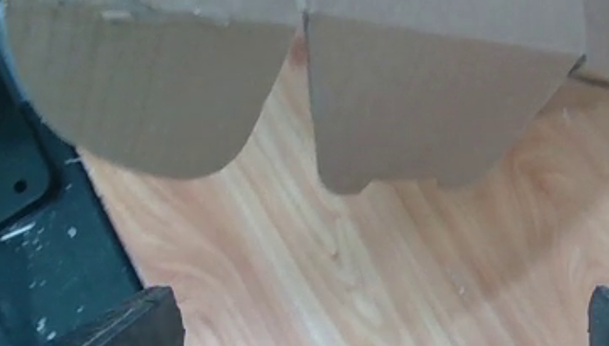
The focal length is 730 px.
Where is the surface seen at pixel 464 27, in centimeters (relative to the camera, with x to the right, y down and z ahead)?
(4.4, -3.9, 19.5)

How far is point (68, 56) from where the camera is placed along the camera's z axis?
139 mm

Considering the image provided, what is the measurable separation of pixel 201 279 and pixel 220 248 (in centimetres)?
1.6

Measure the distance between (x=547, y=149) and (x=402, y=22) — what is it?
0.496ft

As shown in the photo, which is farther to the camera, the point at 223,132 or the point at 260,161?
the point at 260,161

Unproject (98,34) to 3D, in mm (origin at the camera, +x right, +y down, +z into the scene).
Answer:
(-37, -25, 138)

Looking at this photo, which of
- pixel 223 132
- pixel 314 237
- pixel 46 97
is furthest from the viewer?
pixel 314 237

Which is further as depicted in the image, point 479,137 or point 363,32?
point 479,137

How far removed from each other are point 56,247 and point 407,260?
0.161 m

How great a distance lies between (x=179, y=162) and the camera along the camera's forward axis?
0.169 meters

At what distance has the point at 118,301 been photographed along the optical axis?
0.329 meters

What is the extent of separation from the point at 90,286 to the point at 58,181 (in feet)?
0.176

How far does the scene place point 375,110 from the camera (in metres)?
0.198

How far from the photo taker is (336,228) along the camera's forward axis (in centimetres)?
31.8

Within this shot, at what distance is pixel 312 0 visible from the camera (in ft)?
0.533

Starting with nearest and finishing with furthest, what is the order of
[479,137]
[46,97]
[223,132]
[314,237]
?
[46,97] < [223,132] < [479,137] < [314,237]

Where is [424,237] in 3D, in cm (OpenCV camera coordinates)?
(5.2, 2.8, 30.7)

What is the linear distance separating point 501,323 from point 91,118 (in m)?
0.198

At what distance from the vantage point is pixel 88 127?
0.502 ft

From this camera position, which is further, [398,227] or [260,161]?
[260,161]

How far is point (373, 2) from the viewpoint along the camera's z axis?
0.576 ft

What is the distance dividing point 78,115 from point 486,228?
198 mm

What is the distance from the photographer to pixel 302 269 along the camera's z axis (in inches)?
12.43
